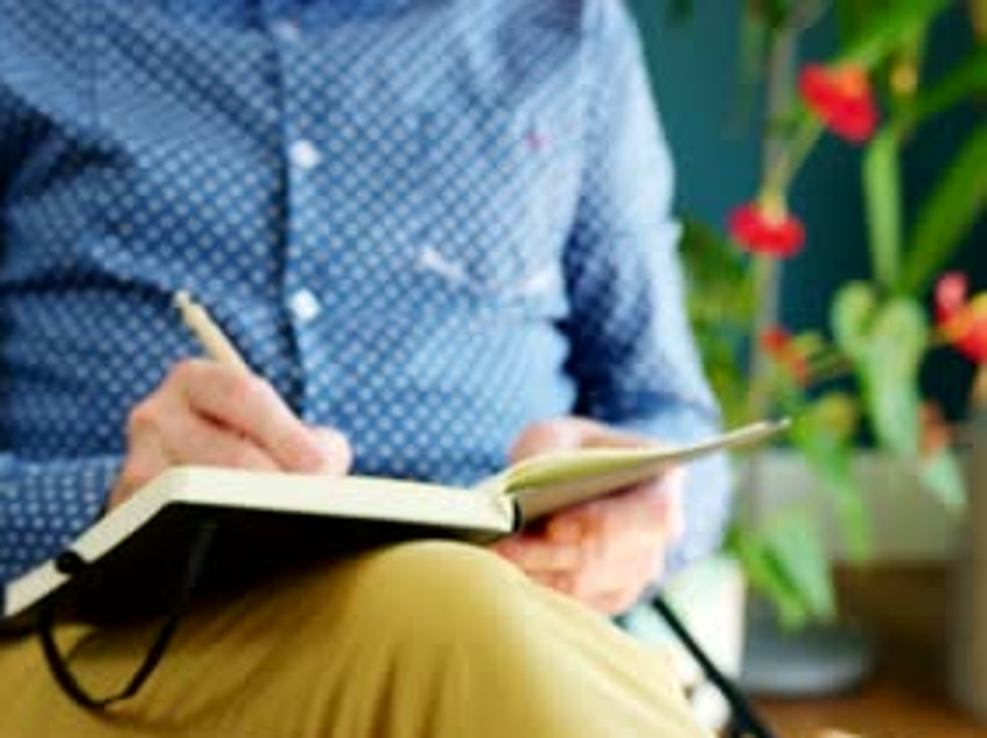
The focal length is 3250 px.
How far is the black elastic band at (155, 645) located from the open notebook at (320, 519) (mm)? 80 mm
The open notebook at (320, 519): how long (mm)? 252 mm
